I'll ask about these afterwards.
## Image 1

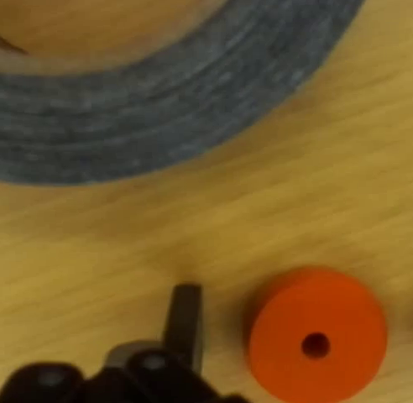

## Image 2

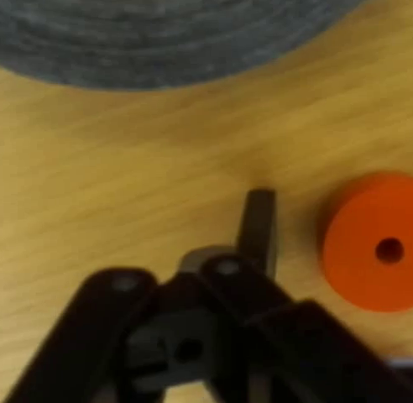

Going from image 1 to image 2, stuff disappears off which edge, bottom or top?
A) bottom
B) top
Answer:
B) top
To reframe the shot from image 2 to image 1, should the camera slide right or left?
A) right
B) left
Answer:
A) right
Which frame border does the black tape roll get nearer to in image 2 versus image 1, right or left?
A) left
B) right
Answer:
B) right
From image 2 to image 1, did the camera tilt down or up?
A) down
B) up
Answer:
B) up
